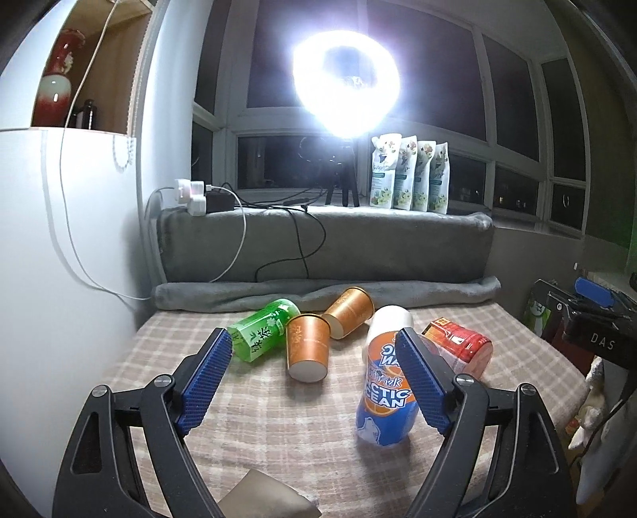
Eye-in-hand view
Query: Which is nearer to us in this shot, the point at (231, 365) or the Arctic Ocean cup located at (385, 399)?
Result: Arctic Ocean cup located at (385, 399)
Query: depth of the point at (482, 203) relative to the point at (429, 396), how much more
(in cm) Leave out the unit.
Result: 123.9
Query: Give me the range from the camera to the point at (309, 129). (in cm) Leave out the unit.
Result: 110.3
Query: From the camera's point of view, which is nearer: the point at (129, 177) or the point at (245, 367)?
Result: point at (245, 367)
Query: I want to know how far the point at (483, 367) is from the camera. (in cm) Leave out the unit.
Result: 26.6
